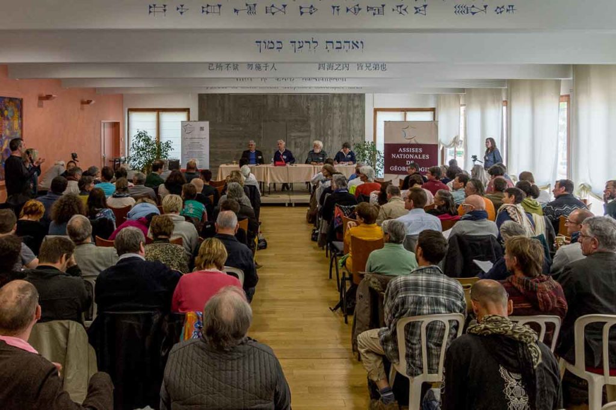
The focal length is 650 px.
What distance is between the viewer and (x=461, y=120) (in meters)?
18.7

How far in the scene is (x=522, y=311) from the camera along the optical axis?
3.48 m

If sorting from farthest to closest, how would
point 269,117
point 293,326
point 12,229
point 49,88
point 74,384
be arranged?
point 269,117
point 49,88
point 293,326
point 12,229
point 74,384

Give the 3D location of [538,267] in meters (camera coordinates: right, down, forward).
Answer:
(1.25, 0.34, 3.49)

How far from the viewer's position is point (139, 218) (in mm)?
6047

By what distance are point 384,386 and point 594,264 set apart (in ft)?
4.62

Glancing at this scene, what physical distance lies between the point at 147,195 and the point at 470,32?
13.9ft

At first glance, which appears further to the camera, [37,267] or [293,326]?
[293,326]

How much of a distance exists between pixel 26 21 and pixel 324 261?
15.2 feet

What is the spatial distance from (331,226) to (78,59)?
4.54 meters

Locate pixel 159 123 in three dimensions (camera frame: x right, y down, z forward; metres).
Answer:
(-4.74, -2.61, 20.66)

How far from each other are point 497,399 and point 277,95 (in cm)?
1759

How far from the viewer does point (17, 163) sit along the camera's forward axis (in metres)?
9.62

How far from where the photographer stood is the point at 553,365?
2445 mm

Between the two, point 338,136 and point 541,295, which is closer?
point 541,295

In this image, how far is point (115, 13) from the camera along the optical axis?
6.61 metres

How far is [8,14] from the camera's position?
21.9 ft

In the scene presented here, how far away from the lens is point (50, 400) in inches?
82.0

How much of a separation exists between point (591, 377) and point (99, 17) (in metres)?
5.60

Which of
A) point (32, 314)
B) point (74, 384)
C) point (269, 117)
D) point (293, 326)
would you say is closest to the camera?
point (32, 314)

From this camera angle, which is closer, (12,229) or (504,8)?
(12,229)

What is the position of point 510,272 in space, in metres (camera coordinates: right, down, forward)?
(1.21, 0.40, 3.88)

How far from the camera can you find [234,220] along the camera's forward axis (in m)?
5.29
